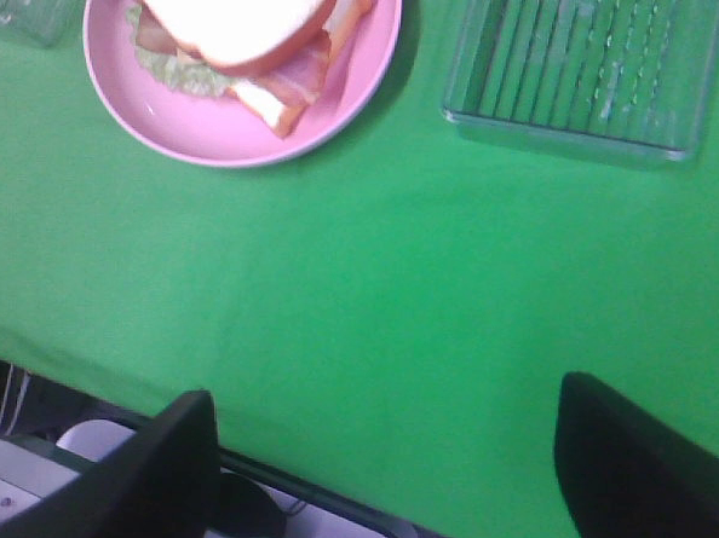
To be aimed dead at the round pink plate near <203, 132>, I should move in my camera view up.
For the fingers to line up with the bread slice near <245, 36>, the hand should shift 6.9 centimetres left.
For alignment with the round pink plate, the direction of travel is left.
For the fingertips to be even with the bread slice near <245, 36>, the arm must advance 27.3 centimetres.
